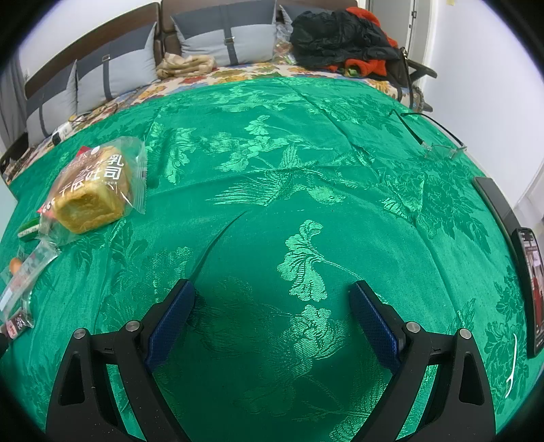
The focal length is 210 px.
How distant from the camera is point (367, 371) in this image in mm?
85

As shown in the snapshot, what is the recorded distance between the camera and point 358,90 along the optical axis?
14.35 inches

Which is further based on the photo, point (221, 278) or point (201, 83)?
point (201, 83)

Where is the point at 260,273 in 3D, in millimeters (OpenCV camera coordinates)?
(-6, 29, 124)

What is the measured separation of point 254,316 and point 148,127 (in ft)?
1.009

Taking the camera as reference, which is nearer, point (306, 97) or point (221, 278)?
point (221, 278)

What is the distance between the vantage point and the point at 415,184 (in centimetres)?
17.3

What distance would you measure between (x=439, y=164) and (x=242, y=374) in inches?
12.16

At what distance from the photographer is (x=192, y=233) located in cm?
14.1

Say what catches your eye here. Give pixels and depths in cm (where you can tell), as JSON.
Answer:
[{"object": "phone", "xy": [530, 282]}, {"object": "toast loaf", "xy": [91, 193], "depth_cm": 12.0}]

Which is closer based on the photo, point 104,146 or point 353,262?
point 353,262

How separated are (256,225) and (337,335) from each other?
8.9cm

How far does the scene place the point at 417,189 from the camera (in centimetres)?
16.8

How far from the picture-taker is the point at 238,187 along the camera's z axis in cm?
16.8

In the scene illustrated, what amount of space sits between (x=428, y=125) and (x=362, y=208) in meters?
0.313

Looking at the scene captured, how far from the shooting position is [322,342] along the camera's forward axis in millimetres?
98

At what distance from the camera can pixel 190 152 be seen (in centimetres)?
20.3

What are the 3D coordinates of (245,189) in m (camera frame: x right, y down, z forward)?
(-0.019, -0.028, 0.166)
